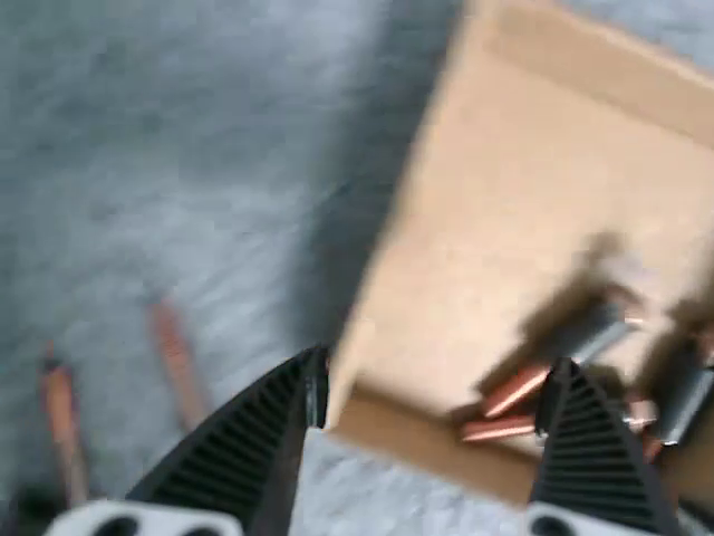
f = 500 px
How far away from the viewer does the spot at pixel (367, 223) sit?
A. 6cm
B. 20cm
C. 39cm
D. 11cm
B
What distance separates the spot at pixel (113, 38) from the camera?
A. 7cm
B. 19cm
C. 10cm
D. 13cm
B
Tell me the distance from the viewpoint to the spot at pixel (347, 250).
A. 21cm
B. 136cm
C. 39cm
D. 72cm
A
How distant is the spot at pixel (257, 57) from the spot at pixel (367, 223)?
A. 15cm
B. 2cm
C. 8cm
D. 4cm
C
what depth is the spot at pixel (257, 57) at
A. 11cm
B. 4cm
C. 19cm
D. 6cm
C
